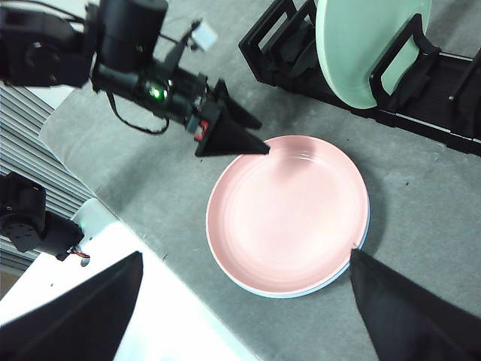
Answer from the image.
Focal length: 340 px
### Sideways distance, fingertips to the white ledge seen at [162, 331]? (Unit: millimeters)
Left by 109 mm

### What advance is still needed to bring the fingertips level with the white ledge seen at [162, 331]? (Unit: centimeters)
Approx. 23.2 cm

